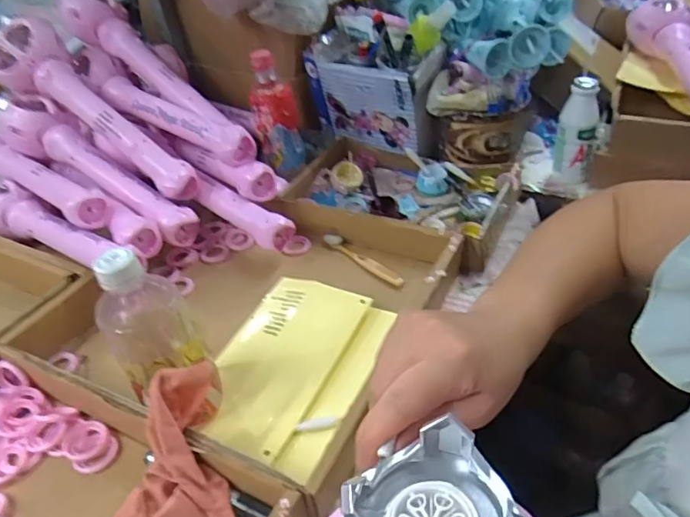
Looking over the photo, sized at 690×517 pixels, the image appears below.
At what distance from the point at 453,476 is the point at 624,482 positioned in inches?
5.64

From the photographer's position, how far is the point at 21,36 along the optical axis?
2.263 ft

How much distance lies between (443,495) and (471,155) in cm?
59.5

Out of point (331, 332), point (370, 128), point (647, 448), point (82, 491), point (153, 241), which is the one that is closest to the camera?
point (647, 448)

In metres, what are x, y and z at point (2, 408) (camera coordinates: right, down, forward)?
(-0.325, 0.143, 0.502)

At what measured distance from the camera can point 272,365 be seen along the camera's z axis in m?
0.526

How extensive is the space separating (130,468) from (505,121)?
0.603m

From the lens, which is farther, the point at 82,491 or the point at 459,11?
the point at 459,11

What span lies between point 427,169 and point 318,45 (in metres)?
0.238

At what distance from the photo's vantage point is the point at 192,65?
2.814 ft

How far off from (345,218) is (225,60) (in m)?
0.359

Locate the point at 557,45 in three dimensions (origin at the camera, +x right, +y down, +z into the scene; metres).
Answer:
(0.297, -0.297, 0.702)

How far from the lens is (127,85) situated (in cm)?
73.2

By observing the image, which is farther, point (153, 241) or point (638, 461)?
point (153, 241)

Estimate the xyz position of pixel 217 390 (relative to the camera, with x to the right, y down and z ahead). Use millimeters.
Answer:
(-116, 121, 476)

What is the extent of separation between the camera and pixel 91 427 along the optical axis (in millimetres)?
483

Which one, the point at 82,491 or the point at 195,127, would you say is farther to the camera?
the point at 195,127

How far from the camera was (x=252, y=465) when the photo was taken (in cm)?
39.4

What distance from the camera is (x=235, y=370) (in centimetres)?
52.4

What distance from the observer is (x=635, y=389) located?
0.955m

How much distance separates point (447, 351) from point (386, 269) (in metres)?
0.357

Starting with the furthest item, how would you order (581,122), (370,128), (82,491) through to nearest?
1. (370,128)
2. (581,122)
3. (82,491)

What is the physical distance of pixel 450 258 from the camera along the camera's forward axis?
56.0 cm
